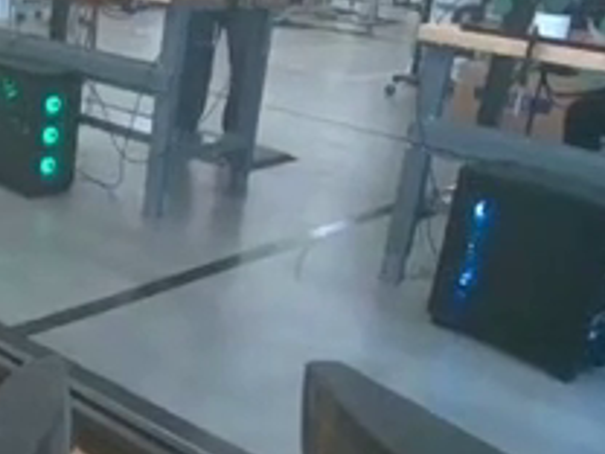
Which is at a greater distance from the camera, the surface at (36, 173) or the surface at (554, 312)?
Farther: the surface at (36, 173)
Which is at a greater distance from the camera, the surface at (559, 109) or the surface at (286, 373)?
Farther: the surface at (559, 109)
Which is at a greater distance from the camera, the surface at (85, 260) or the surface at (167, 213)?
Farther: the surface at (167, 213)
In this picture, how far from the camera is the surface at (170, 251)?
The depth is 10.1ft.
